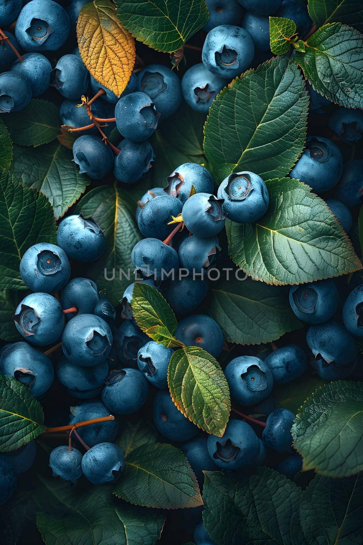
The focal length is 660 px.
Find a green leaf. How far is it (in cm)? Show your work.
Pixel: (259, 121)
Opposite edges: (221, 180), (294, 64)
Apparent span = √((294 - 221)² + (180 - 64)²) = 137 px
Physical span ≈ 3.8 cm
Distance = focal length × physical span / apparent span = 660 × 3.8 / 137 = 18.3 cm
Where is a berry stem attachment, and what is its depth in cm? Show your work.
Pixel: (78, 424)
Opposite edges: (43, 432), (114, 417)
Apparent span = √((114 - 43)² + (432 - 417)²) = 73 px
Physical span ≈ 1.9 cm
Distance = focal length × physical span / apparent span = 660 × 1.9 / 73 = 17.2 cm
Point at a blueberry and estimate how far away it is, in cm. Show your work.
Pixel: (319, 165)
Opposite edges: (314, 192), (324, 138)
Apparent span = √((324 - 314)² + (192 - 138)²) = 55 px
Physical span ≈ 1.5 cm
Distance = focal length × physical span / apparent span = 660 × 1.5 / 55 = 18.0 cm
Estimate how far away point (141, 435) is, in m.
0.188
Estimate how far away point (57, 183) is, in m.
0.197
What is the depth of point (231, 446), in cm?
17.4
